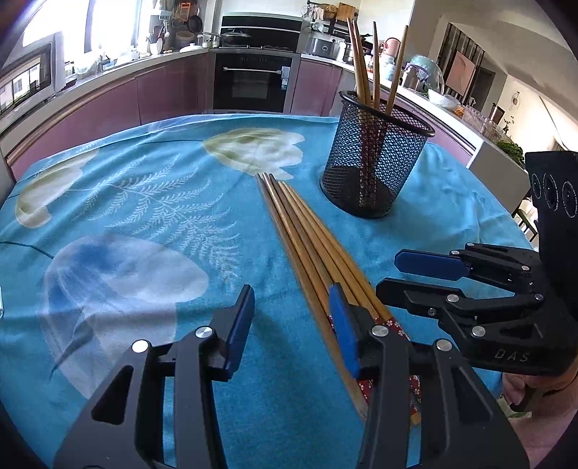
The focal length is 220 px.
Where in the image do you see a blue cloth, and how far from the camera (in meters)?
(145,217), 0.157 meters

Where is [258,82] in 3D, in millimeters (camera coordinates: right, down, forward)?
(-327, -1529, 1871)

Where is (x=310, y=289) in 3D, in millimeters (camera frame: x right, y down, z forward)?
(12, 36, 139)

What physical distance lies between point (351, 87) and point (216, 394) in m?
1.974

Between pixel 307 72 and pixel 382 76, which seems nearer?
pixel 382 76

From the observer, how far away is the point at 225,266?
144 millimetres

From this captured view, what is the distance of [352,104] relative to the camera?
147 mm

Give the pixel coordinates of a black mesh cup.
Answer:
[376, 159]

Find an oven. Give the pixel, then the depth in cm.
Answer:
[253, 83], 186.8 cm

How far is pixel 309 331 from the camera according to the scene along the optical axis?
124 millimetres

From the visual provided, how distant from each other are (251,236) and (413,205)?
192 millimetres

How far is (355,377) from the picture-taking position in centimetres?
6.5

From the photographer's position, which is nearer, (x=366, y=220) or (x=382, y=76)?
(x=366, y=220)

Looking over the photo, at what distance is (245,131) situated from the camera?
28.1 cm

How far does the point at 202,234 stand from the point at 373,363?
0.461 feet

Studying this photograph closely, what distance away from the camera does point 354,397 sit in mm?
96

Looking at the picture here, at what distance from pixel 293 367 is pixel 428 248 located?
0.168 m

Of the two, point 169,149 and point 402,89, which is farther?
point 402,89

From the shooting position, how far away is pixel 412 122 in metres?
0.181

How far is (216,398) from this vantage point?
8.7 cm
